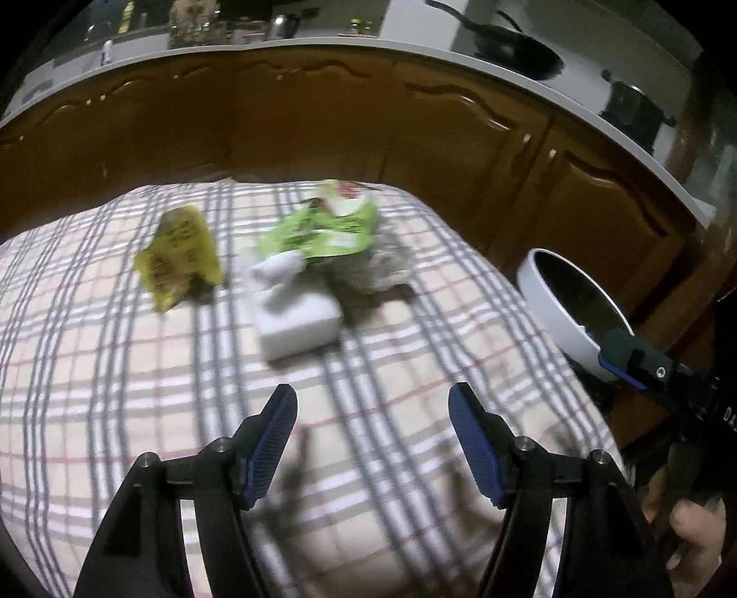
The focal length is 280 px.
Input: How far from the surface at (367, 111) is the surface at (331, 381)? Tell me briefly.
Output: It comes to 32.1 inches.
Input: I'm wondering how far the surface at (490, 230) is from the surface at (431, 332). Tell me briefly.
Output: 22.6 inches or so.
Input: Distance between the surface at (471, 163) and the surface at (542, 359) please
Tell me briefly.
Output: I'd say 22.7 inches.
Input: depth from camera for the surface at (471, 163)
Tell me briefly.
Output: 23.6 inches from the camera.
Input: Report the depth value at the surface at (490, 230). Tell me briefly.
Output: Roughly 26.2 inches from the viewpoint.
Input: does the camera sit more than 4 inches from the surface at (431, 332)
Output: Yes.
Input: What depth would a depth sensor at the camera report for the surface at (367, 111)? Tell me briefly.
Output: Close to 26.8 inches.
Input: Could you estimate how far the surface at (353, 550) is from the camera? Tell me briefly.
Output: That's 4.0 inches.
